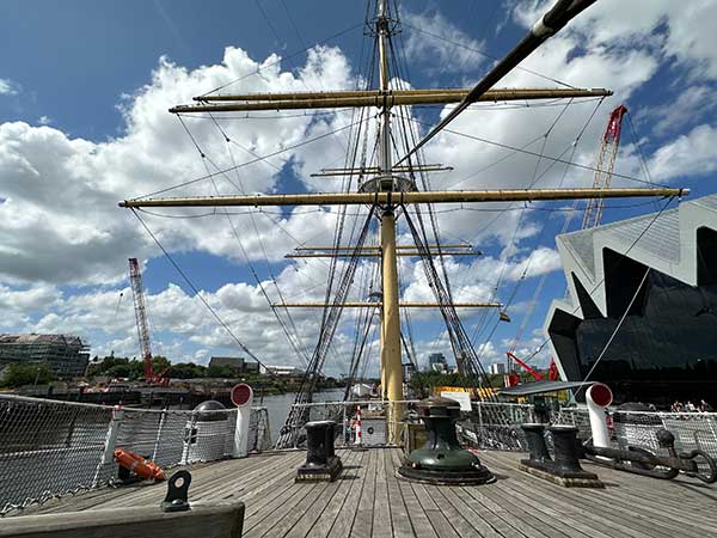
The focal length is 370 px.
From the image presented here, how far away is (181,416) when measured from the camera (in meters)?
7.11

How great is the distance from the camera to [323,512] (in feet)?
11.7

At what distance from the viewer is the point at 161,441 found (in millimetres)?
6469

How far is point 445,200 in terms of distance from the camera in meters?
14.3

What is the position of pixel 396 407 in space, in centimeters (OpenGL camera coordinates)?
(110, -402, -1076)

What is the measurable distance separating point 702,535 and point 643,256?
73.9 ft

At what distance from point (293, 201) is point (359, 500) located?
38.2 feet

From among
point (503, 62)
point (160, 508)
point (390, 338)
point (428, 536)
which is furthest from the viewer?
point (390, 338)

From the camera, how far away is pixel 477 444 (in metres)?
11.6

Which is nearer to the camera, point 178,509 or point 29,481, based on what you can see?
point 178,509

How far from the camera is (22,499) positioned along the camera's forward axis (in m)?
3.98

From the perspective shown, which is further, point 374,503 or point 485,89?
point 374,503

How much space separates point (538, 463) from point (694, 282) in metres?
18.7

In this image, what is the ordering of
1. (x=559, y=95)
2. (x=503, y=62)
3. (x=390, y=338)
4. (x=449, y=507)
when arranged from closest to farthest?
(x=503, y=62) → (x=449, y=507) → (x=390, y=338) → (x=559, y=95)

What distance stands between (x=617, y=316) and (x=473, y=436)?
57.5 feet

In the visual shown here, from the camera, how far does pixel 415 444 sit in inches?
273

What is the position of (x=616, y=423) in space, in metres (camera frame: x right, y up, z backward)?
(5.82, -3.50, -8.35)

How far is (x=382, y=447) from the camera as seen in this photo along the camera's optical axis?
8.18 metres

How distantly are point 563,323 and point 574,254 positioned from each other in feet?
21.6

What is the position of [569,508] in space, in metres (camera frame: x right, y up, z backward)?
(2.10, -2.39, -3.68)

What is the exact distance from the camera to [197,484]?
193 inches

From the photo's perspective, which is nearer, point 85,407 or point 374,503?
point 374,503

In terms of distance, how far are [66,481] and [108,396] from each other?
165 feet
